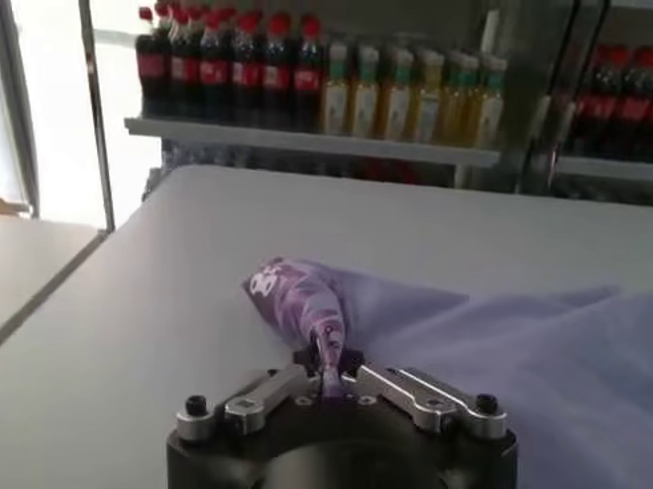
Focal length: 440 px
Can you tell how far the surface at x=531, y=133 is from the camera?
986 mm.

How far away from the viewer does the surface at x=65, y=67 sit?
1606 mm.

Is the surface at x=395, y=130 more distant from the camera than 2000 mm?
No.

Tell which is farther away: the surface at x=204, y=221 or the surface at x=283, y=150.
The surface at x=283, y=150.

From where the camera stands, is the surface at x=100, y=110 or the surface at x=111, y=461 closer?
The surface at x=111, y=461.

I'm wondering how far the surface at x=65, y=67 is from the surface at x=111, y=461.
1846 mm.

